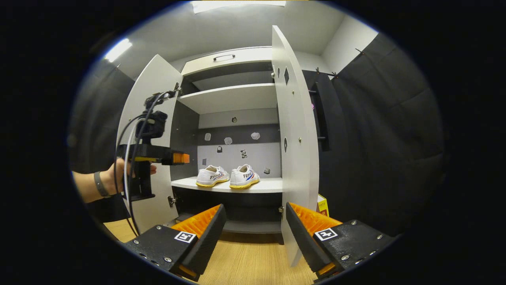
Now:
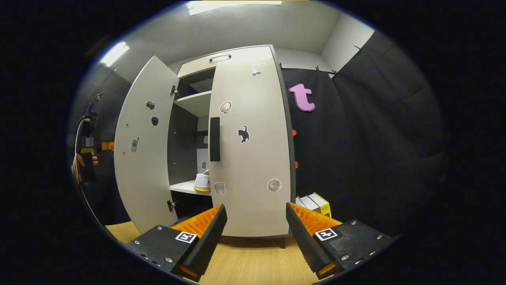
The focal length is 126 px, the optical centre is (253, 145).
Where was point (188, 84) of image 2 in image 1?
[191, 82]
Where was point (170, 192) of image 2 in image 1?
[172, 188]
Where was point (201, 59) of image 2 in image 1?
[205, 58]
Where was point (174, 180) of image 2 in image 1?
[176, 176]
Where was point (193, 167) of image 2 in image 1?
[193, 164]
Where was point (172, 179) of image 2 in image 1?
[174, 175]
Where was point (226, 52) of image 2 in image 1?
[230, 52]
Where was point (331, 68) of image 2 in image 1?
[331, 70]
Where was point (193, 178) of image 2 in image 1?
[195, 174]
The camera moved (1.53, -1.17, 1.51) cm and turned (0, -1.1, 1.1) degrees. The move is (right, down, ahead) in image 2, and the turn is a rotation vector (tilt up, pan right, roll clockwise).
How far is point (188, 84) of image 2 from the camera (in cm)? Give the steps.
Same point in image 1: (191, 82)
Lens distortion: too large to triangulate
Depth ~ 59.2 cm
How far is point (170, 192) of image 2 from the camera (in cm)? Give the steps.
Same point in image 1: (172, 188)
Lens distortion: too large to triangulate
Depth ~ 44.8 cm
